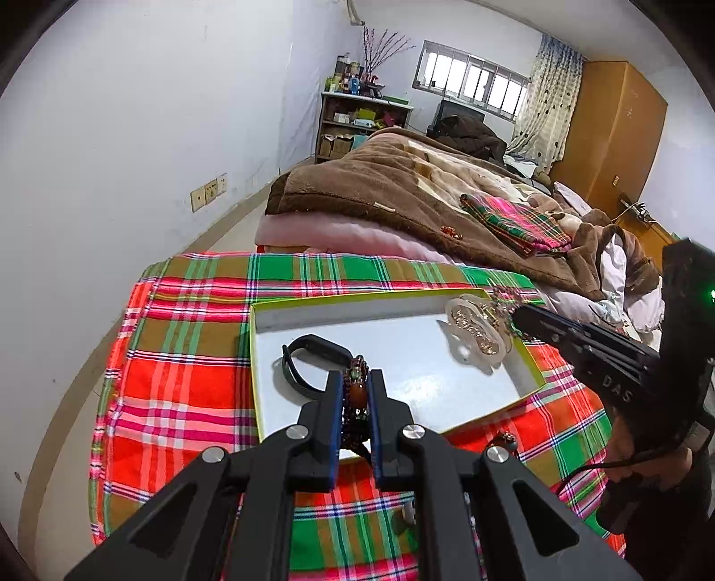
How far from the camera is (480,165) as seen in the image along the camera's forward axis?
1434 mm

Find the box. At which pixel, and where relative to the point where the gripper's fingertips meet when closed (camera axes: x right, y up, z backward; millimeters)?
(313, 309), offset (-40, 33, -145)

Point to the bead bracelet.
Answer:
(355, 402)

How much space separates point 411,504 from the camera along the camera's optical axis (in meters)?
0.158

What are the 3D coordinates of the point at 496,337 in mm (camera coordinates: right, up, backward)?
(154, -32, -267)

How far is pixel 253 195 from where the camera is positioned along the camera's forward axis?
1.390m

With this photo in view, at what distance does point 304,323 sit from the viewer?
10.94 inches

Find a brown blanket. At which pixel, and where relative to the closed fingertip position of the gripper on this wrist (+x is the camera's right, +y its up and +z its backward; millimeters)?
(393, 188), offset (88, 293, -423)

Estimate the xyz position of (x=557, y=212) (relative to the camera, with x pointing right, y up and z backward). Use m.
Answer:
(0.883, 0.412, -0.896)

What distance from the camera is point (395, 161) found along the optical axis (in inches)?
28.25

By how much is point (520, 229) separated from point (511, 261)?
0.635 ft

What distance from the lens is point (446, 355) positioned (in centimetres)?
28.1

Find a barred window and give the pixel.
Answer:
[474, 81]

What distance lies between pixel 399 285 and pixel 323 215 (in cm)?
21.2

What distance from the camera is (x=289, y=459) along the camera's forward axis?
64mm

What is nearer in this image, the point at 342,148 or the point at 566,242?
the point at 566,242

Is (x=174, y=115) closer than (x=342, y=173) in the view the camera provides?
No

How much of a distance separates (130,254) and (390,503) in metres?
0.981

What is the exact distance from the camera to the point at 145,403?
0.179m

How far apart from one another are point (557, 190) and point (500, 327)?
76.66 inches

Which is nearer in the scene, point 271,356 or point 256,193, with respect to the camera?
point 271,356
